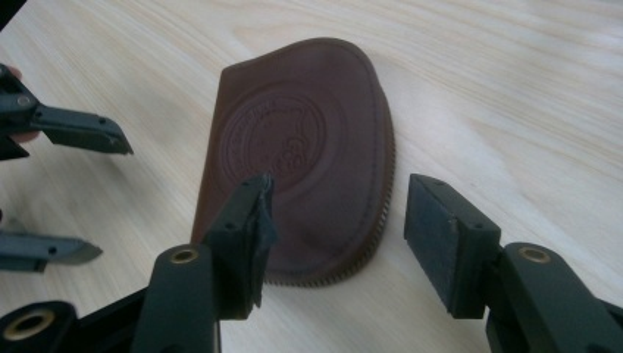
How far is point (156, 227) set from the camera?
18.1 cm

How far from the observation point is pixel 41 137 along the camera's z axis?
0.804 feet

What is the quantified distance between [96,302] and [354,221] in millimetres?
163

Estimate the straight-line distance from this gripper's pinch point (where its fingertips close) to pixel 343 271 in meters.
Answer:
0.029

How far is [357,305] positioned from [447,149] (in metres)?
0.076

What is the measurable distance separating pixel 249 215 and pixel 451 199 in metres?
0.051

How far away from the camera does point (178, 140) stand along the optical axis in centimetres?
19.4

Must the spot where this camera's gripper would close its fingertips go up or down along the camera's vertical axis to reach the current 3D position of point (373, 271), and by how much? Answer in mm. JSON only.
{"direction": "down", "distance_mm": 33}

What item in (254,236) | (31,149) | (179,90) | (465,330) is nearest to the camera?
(254,236)

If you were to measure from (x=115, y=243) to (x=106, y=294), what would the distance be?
2.9 cm

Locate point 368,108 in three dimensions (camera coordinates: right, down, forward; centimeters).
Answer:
(2.3, -2.7, 12.8)

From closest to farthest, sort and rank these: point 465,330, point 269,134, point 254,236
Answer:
point 254,236
point 465,330
point 269,134

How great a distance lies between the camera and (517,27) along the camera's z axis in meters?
0.142

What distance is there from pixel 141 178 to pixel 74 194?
0.195ft

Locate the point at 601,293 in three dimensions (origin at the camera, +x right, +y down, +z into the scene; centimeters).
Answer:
(9.7, 3.9, 10.6)

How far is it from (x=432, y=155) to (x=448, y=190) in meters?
0.057

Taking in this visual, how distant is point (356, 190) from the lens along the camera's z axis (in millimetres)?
119

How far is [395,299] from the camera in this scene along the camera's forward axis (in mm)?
127

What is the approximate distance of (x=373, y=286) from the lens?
132mm

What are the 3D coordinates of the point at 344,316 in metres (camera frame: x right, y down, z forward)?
(0.014, 0.058, 0.132)

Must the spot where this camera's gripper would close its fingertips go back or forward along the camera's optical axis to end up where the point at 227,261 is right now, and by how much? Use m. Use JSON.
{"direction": "back", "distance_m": 0.045}

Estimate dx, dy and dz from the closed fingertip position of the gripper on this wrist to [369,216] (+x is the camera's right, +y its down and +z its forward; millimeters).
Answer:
(12, 8, 3)

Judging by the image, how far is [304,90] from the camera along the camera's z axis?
0.462ft

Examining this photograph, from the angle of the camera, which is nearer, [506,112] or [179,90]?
[506,112]

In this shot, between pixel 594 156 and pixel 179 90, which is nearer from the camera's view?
pixel 594 156

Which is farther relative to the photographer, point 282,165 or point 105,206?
point 105,206

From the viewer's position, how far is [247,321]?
146 mm
